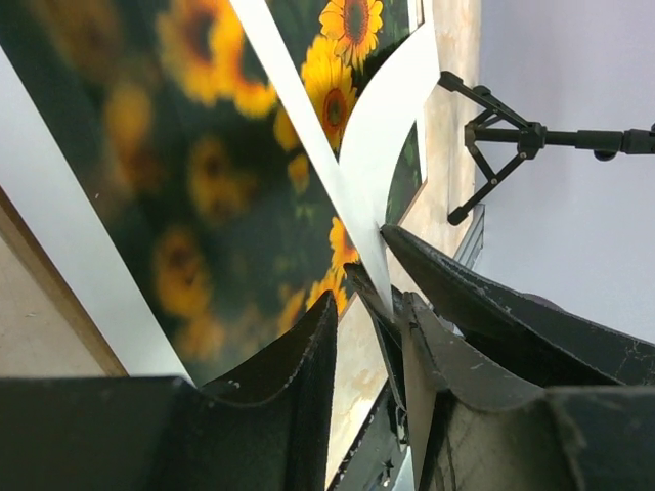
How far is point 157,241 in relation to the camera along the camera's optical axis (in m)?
0.147

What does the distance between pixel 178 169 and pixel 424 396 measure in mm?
106

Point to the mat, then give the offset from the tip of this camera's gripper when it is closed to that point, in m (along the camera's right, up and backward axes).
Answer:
[359,134], offset (0.004, 0.083, -0.106)

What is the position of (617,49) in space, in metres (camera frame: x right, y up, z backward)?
(0.352, 0.239, -0.501)

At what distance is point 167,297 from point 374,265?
0.078 m

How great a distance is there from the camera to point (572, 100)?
1.809 ft

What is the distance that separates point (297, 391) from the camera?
70 mm

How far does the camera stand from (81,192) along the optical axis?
0.404 ft

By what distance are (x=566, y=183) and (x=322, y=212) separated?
0.509 meters

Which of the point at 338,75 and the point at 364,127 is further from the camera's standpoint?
the point at 364,127

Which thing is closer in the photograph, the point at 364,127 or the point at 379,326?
the point at 379,326

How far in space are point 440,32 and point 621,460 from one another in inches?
16.30

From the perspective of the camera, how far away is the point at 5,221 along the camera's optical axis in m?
0.110

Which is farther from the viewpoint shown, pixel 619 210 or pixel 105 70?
pixel 619 210

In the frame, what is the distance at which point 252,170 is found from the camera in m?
0.182

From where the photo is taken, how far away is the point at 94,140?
4.88 inches

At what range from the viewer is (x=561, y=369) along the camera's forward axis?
15.5 centimetres

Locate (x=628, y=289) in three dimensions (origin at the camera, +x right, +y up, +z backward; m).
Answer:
(0.459, -0.068, -0.628)
